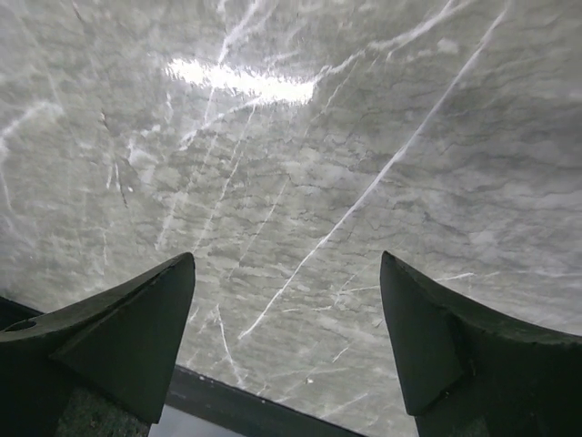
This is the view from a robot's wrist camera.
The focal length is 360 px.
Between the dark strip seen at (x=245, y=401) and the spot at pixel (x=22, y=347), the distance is 0.416 metres.
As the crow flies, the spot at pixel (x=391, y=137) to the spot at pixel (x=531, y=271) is 0.116 metres.
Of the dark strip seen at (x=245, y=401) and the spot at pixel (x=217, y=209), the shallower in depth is the spot at pixel (x=217, y=209).
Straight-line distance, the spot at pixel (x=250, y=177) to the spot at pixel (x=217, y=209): 0.042 metres.
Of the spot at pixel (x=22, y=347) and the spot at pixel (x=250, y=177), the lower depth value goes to the spot at pixel (x=22, y=347).
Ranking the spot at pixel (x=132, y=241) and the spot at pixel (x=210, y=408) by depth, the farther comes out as the spot at pixel (x=210, y=408).
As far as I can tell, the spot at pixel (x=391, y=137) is 0.186 metres from the camera.
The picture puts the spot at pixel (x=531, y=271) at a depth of 0.206 metres.
